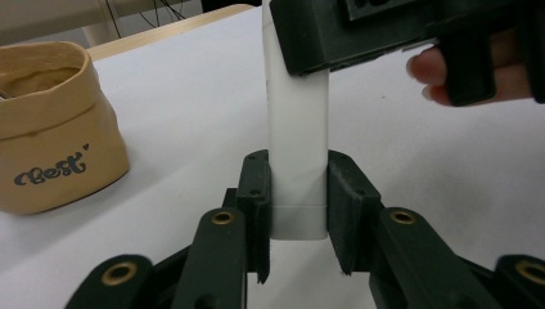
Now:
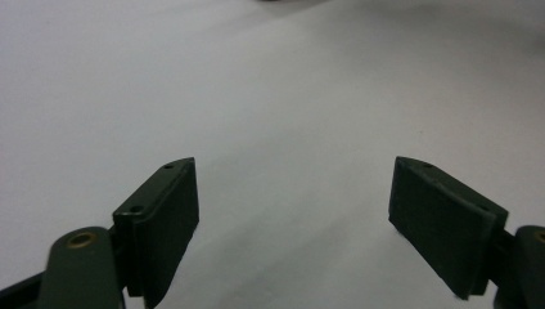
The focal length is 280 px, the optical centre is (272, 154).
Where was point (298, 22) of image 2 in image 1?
[54, 258]
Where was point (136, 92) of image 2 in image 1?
out of view
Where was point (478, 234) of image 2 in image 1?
on the gripper
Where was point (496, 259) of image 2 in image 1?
on the gripper
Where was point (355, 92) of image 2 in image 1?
out of view
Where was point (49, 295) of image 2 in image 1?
on the gripper
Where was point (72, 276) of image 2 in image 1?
on the gripper
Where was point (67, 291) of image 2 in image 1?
on the gripper
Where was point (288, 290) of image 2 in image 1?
out of view
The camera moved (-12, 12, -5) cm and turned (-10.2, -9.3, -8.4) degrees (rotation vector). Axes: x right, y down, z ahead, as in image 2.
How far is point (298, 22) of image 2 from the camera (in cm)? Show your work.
Same point in image 1: (54, 258)
Lens distortion: small
Corrected for the turn = (54, 258) rotated by (10.2, 9.3, 8.4) degrees = (118, 172)
Parallax in x = 118 − 298 = -180 px
Pixels from centre = 118 − 272 = -154 px
Depth = (focal length × move right − pixels from centre × move ahead) ÷ parallax = (280 × (-12) − (-154) × (-5)) ÷ (-180) = (-3360 − 770) ÷ (-180) = -4130 ÷ (-180) = 22.9 cm
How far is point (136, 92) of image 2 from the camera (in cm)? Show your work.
Same point in image 1: out of view, so can't triangulate
Estimated depth ≈ 18.3 cm
